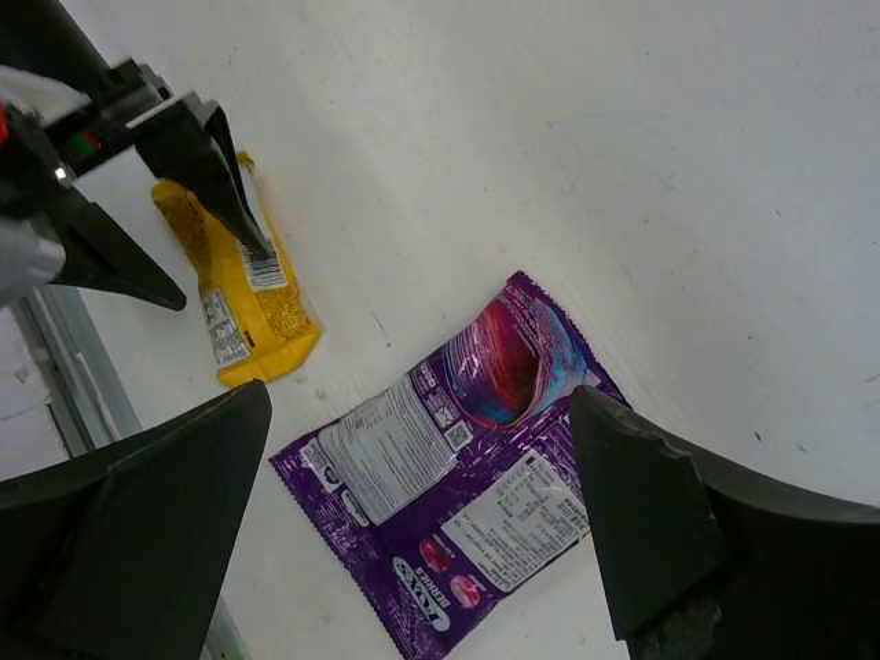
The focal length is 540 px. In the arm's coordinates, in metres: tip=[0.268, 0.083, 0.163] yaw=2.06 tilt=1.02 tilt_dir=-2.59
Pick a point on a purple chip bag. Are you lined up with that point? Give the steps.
Purple chip bag: at (442, 488)
Where the gripper would land if it went straight down: (451, 403)
Error right in the image ≈ -0.004 m
Error up in the image ≈ -0.042 m
Image right, in the arm's axes = (cos(yaw), sin(yaw)) = (cos(2.06), sin(2.06)) = (-0.470, 0.883)
Image up, in the arm's axes = (-sin(yaw), cos(yaw)) = (-0.883, -0.470)
Move = error right · image right + error up · image up = -0.004 · (-0.470, 0.883) + (-0.042) · (-0.883, -0.470) = (0.039, 0.016) m
Target = tip + move = (0.268, 0.083) + (0.039, 0.016) = (0.307, 0.099) m
Length of the move = √(0.039² + 0.016²) = 0.042 m
Lined up (within 0.02 m)? 0.042 ≥ 0.02, so no
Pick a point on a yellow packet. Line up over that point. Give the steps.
Yellow packet: at (261, 329)
Where the gripper would land if it went straight down: (451, 403)
Error right in the image ≈ -0.109 m
Error up in the image ≈ 0.040 m
Image right, in the arm's axes = (cos(yaw), sin(yaw)) = (cos(2.06), sin(2.06)) = (-0.470, 0.883)
Image up, in the arm's axes = (-sin(yaw), cos(yaw)) = (-0.883, -0.470)
Move = error right · image right + error up · image up = -0.109 · (-0.470, 0.883) + 0.040 · (-0.883, -0.470) = (0.016, -0.115) m
Target = tip + move = (0.268, 0.083) + (0.016, -0.115) = (0.284, -0.032) m
Length of the move = √(0.016² + (-0.115)²) = 0.116 m
Lined up to begin with (within 0.02 m)? 0.116 ≥ 0.02, so no
